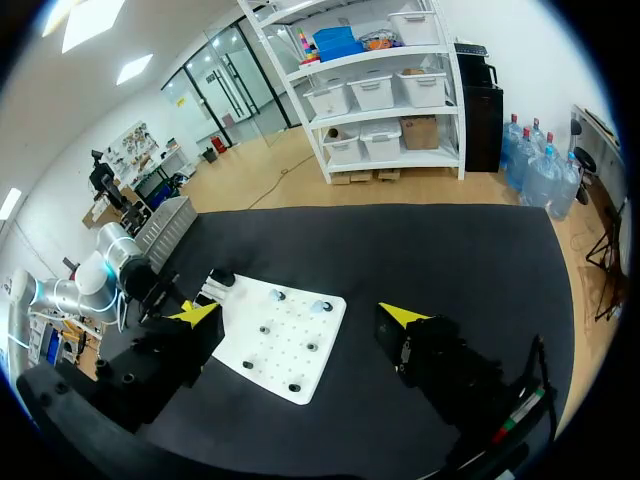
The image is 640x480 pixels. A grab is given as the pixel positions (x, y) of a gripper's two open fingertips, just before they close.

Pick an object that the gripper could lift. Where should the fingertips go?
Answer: [[319, 317], [324, 295]]

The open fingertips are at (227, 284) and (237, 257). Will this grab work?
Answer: No

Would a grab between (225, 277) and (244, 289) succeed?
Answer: No

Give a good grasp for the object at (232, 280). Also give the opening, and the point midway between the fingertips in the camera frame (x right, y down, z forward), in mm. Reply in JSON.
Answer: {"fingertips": [[217, 295], [237, 267]], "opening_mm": 69, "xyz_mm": [-155, 95, 385]}

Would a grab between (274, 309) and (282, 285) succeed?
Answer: Yes

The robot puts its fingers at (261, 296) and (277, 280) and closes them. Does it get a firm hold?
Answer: No

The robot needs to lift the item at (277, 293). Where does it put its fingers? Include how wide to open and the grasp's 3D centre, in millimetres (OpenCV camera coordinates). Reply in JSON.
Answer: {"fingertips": [[271, 305], [286, 288]], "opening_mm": 37, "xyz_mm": [-44, 99, 315]}

